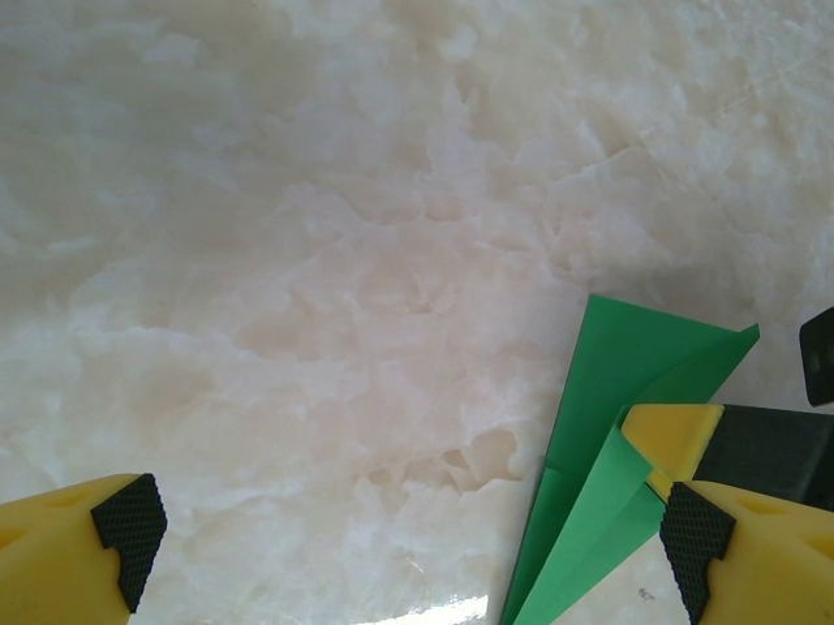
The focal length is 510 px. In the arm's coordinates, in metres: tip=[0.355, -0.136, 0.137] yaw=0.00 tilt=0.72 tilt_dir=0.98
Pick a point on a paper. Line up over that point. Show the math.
Paper: at (614, 443)
Going straight down, the gripper lands at: (276, 435)
Error right in the picture ~ 0.149 m
Error up in the picture ~ -0.006 m
Picture right, in the arm's axes = (cos(yaw), sin(yaw)) = (cos(0.00), sin(0.00)) = (1.000, 0.000)
Picture up, in the arm's axes = (-sin(yaw), cos(yaw)) = (0.000, 1.000)
Move = error right * picture right + error up * picture up = 0.149 * (1.000, 0.000) + (-0.006) * (0.000, 1.000) = (0.149, -0.006) m
New position = tip + move = (0.355, -0.136) + (0.149, -0.006) = (0.504, -0.142) m
Length of the move = sqrt(0.149**2 + (-0.006)**2) = 0.149 m
Lined up before the move (within 0.02 m)? 0.149 >= 0.02, so no
